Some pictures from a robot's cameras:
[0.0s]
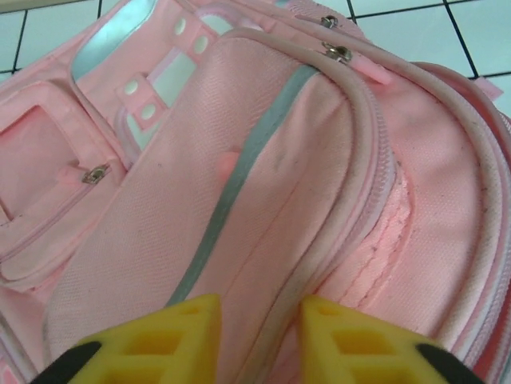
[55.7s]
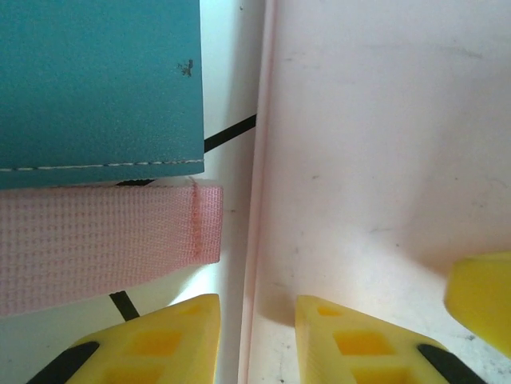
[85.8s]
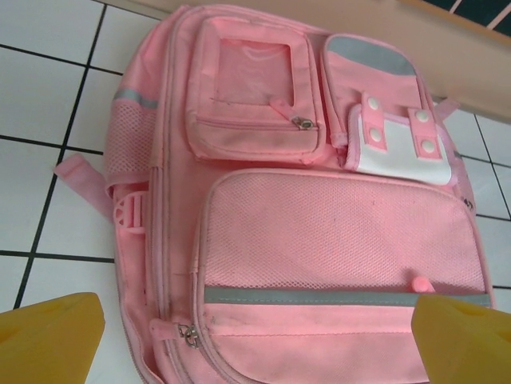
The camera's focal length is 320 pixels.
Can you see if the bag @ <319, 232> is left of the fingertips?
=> no
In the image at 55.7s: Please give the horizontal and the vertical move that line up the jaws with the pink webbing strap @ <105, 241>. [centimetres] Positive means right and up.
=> (-4, 3)
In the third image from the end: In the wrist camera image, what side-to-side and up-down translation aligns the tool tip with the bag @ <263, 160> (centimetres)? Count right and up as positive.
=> (0, 3)
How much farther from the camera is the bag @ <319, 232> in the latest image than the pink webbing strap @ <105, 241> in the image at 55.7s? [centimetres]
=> 15
